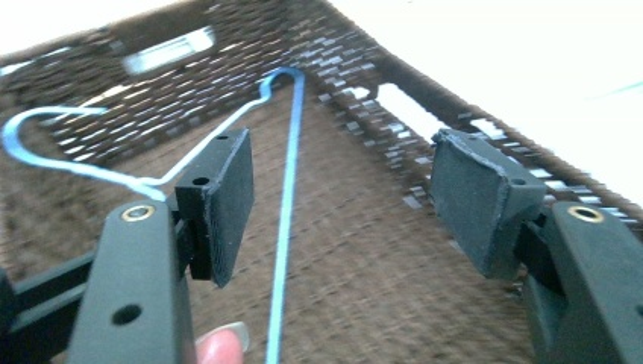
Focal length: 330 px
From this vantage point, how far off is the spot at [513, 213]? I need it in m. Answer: 0.080
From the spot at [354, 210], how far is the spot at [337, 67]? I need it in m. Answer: 0.136
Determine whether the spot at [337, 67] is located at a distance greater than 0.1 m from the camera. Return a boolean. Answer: true
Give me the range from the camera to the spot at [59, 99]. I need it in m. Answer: 0.270
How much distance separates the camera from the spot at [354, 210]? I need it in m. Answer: 0.288
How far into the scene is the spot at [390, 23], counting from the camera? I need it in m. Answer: 0.474
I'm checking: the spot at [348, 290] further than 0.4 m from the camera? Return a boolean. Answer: false
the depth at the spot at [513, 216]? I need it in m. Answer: 0.080
